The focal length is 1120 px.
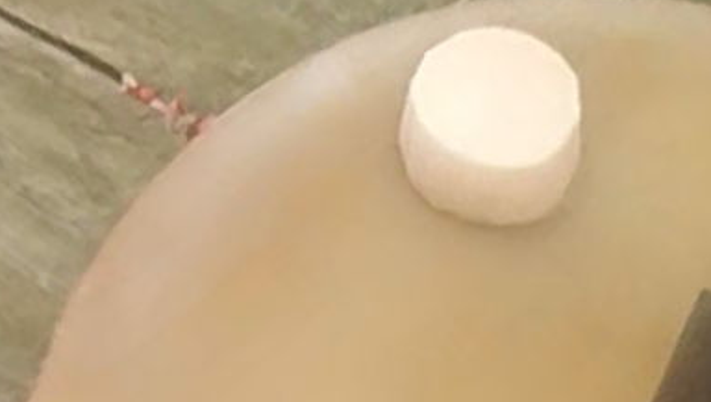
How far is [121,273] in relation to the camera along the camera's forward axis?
42.8 centimetres

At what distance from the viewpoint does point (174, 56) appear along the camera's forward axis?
51.2 cm

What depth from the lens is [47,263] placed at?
46.5cm

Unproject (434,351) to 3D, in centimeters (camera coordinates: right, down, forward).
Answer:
(2.9, 5.5, 41.1)

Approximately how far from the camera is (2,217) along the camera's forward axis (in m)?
0.48

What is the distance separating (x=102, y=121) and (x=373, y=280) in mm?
151

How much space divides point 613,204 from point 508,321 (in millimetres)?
64

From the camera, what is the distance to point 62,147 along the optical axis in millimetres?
493

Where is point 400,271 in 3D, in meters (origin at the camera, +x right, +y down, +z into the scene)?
(0.018, 0.027, 0.425)

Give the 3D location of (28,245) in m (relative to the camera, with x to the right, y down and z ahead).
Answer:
(-0.131, 0.018, 0.470)

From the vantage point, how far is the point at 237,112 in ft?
1.51

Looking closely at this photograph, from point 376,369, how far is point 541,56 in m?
0.13

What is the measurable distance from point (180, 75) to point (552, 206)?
18.2 centimetres

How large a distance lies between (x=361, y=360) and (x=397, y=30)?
14.5 centimetres

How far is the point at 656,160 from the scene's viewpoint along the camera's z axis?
0.43 meters

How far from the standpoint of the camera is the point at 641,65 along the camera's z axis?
0.45 meters

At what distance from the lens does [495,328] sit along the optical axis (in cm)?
41.3

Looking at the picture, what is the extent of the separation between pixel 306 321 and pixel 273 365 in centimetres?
2.1
